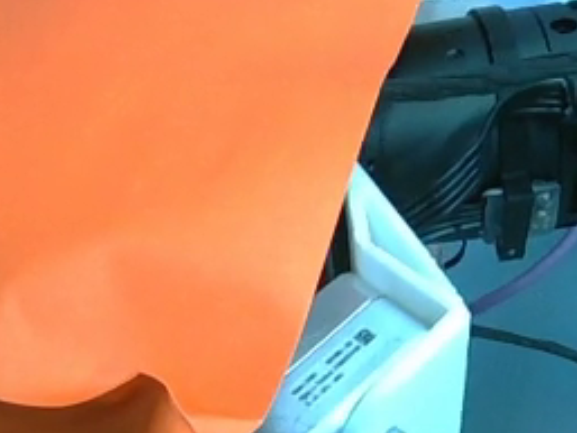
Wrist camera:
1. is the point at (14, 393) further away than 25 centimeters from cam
No
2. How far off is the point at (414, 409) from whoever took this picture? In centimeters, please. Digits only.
16
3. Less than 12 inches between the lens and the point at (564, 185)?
Yes
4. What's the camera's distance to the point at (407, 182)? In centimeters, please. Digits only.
22
